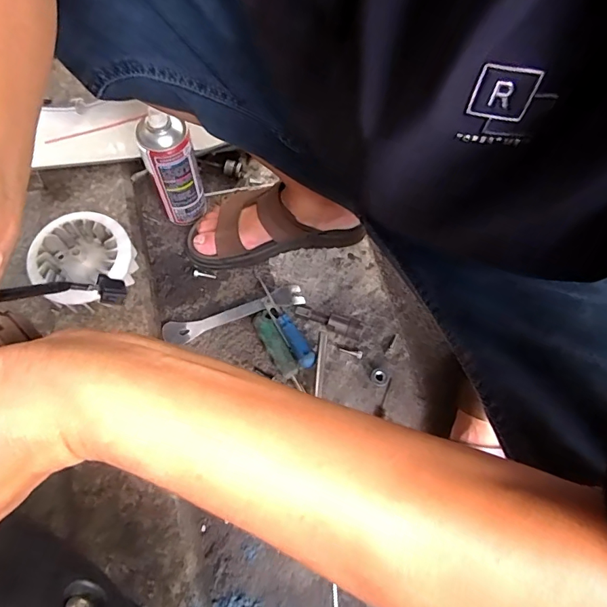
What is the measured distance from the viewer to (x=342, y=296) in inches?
24.82

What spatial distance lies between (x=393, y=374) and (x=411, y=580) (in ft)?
1.476

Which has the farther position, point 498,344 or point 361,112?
point 498,344

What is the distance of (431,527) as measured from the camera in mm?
144

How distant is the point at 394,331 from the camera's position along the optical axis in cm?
61.3

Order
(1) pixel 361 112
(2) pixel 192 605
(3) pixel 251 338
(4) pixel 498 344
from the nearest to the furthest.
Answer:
(1) pixel 361 112 → (4) pixel 498 344 → (2) pixel 192 605 → (3) pixel 251 338

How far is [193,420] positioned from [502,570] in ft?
0.360

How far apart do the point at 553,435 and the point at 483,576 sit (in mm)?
136

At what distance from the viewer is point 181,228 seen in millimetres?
662

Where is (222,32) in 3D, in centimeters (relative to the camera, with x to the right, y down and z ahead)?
(-6.3, -20.9, 35.0)

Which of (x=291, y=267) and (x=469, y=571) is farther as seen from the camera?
(x=291, y=267)

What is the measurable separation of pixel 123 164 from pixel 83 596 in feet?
1.904

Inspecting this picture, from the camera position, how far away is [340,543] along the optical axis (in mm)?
148

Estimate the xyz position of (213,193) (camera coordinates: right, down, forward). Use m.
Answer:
(-0.137, -0.167, 0.681)

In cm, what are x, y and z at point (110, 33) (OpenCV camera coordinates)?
(-14.8, -20.6, 34.4)

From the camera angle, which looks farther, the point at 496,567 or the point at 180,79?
the point at 180,79

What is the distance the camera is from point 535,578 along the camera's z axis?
137 millimetres

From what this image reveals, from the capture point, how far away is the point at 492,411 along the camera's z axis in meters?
0.288

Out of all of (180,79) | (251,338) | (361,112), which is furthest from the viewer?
(251,338)

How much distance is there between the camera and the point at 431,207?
0.684 feet

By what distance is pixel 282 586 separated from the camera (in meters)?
0.483

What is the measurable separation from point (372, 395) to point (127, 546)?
328 mm

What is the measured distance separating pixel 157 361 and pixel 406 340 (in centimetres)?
48.7
